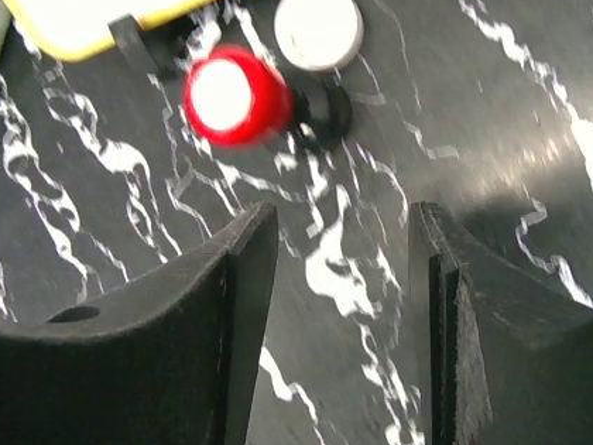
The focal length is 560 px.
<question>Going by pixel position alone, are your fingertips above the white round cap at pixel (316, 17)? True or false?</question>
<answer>false</answer>
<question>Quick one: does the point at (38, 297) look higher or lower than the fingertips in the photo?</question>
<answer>lower</answer>
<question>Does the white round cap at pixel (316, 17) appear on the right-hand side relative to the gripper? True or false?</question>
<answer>false</answer>
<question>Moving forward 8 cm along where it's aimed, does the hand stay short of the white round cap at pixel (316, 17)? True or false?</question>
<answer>true</answer>
